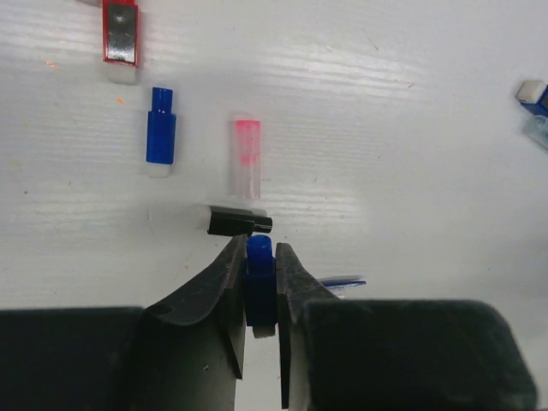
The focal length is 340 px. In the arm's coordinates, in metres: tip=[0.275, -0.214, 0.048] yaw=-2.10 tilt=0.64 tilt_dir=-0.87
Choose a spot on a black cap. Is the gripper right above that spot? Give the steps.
Black cap: pixel (229, 222)
Where the gripper would land: (252, 226)
Error right in the picture ≈ -0.013 m
Error up in the picture ≈ 0.004 m
Picture right, in the arm's axes = (cos(yaw), sin(yaw)) = (cos(-2.10), sin(-2.10)) = (-0.505, -0.863)
Picture up, in the arm's axes = (-sin(yaw), cos(yaw)) = (0.863, -0.505)
Move = error right × picture right + error up × picture up = -0.013 × (-0.505, -0.863) + 0.004 × (0.863, -0.505) = (0.010, 0.009) m
Target = tip + move = (0.275, -0.214) + (0.010, 0.009) = (0.285, -0.205) m
Length of the move = √(0.010² + 0.009²) = 0.013 m
Lined up (within 0.02 m)? 0.013 < 0.02, so yes
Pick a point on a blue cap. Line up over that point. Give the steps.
Blue cap: pixel (160, 132)
Where the gripper would land: (252, 226)
Error right in the picture ≈ -0.040 m
Error up in the picture ≈ 0.049 m
Picture right, in the arm's axes = (cos(yaw), sin(yaw)) = (cos(-2.10), sin(-2.10)) = (-0.505, -0.863)
Picture up, in the arm's axes = (-sin(yaw), cos(yaw)) = (0.863, -0.505)
Move = error right × picture right + error up × picture up = -0.040 × (-0.505, -0.863) + 0.049 × (0.863, -0.505) = (0.062, 0.010) m
Target = tip + move = (0.275, -0.214) + (0.062, 0.010) = (0.337, -0.204) m
Length of the move = √(0.062² + 0.010²) = 0.063 m
Lined up already (within 0.02 m)? 0.063 ≥ 0.02, so no
